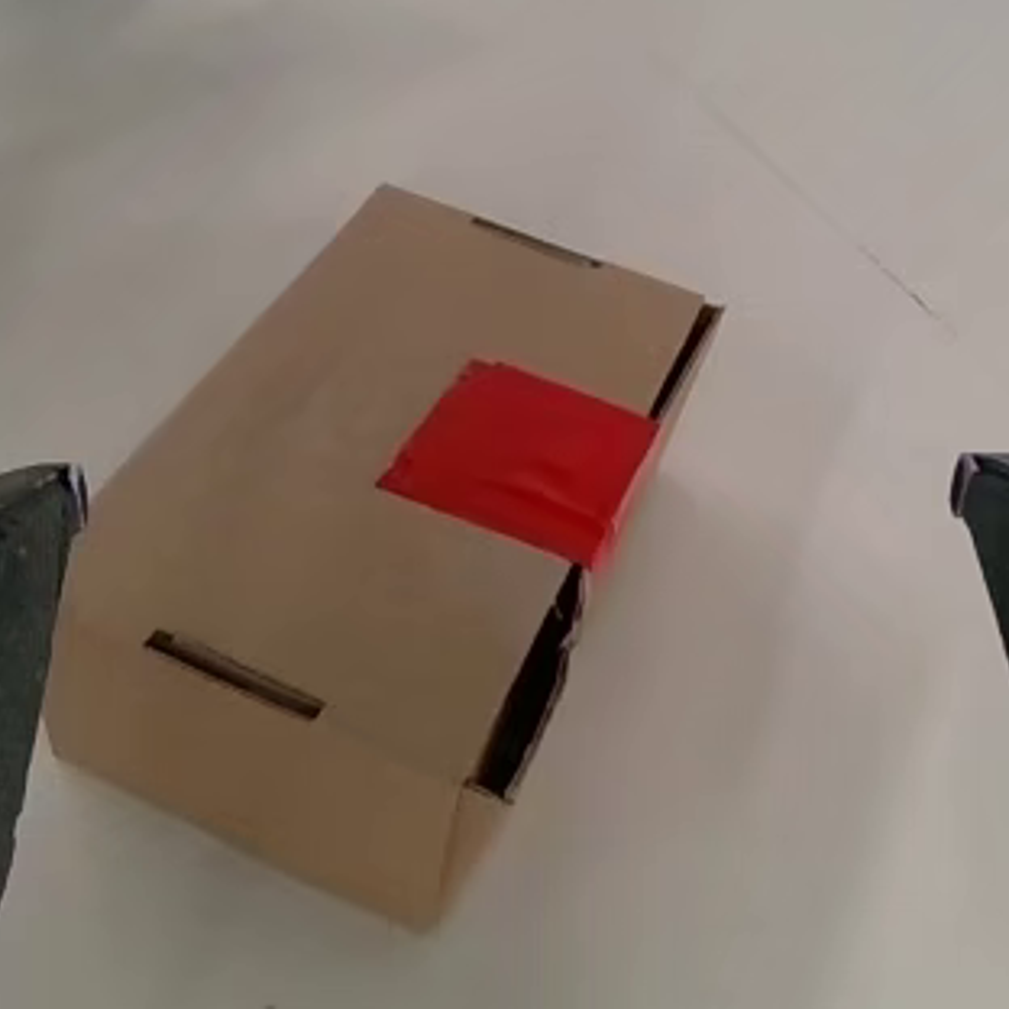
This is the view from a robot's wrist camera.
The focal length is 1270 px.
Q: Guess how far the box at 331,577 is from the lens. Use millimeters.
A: 230 mm
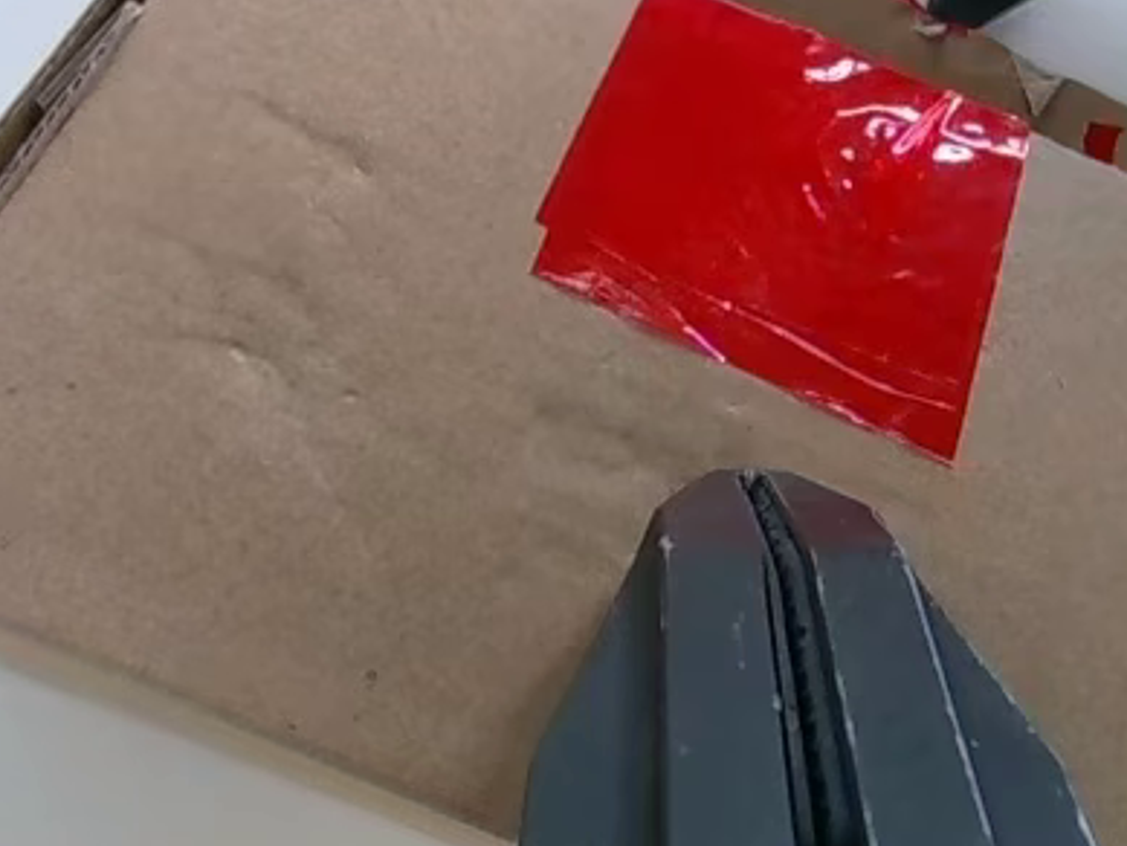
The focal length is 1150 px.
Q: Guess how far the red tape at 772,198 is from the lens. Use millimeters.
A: 118 mm
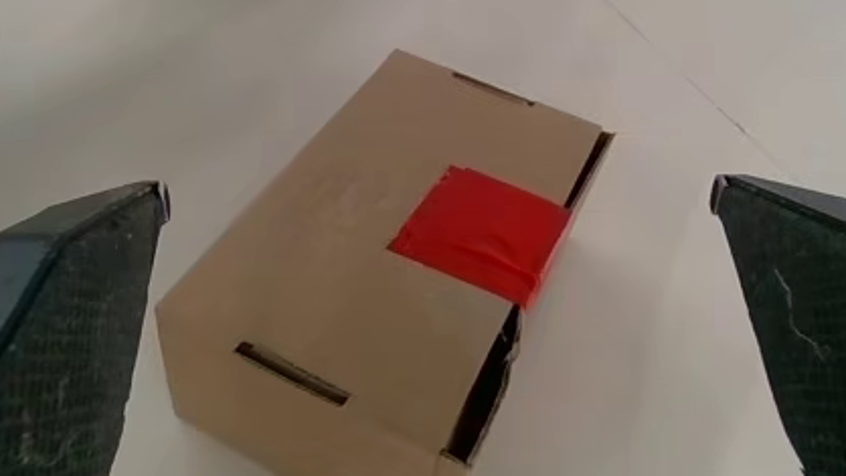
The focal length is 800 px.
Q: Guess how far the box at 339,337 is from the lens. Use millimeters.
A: 214 mm
